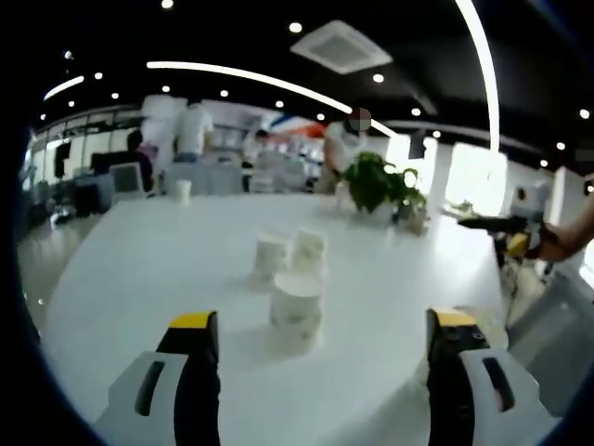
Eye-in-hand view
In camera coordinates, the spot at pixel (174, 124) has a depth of 1.61 m.
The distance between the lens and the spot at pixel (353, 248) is 0.53 m.
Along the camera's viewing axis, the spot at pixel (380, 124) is 4.96 m out.
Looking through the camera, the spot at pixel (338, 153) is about 1.55 m away.
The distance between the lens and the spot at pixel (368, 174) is 0.73 m.
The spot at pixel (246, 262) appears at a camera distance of 0.37 m.
